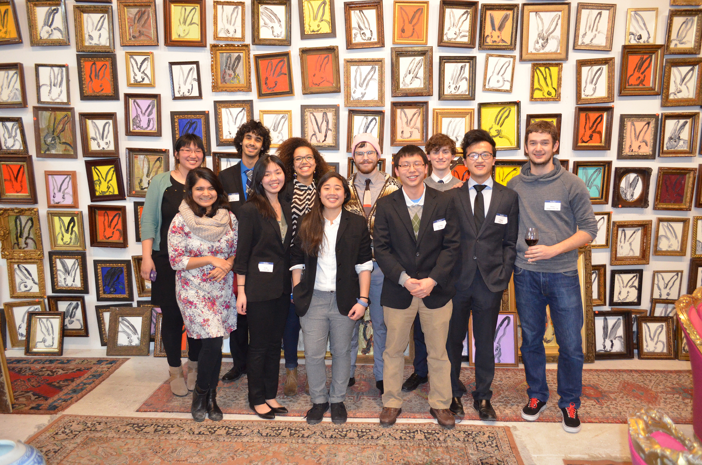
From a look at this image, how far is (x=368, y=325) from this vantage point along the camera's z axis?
4.08 meters

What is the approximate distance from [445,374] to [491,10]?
3513mm

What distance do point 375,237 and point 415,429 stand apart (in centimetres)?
143

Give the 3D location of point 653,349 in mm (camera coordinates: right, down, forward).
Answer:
(3140, 1216, 4094)

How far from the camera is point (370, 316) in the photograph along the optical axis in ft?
11.5

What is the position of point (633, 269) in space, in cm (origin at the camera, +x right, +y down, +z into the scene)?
(301, 39, 420)

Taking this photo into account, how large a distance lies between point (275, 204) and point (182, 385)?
1.81m

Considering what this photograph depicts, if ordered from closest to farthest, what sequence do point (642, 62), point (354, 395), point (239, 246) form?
point (239, 246) < point (354, 395) < point (642, 62)

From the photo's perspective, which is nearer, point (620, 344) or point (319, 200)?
point (319, 200)

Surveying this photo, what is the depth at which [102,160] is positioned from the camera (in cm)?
424

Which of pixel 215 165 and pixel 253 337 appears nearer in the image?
pixel 253 337

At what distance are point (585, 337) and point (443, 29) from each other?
3.41 m

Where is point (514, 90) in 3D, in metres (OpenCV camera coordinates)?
(1.69, -1.47, 4.07)

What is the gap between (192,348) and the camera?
3277 mm

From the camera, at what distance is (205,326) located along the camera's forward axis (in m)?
2.85

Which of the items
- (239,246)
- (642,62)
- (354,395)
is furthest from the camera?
(642,62)

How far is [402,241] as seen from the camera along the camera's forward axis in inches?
111

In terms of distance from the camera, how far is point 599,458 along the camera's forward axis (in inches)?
101

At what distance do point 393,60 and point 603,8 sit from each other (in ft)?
6.98

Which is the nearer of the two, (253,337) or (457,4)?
(253,337)

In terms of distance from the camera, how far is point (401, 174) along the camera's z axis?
2834 mm

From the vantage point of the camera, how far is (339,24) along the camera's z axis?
4051mm

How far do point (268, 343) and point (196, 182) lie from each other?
4.22 feet
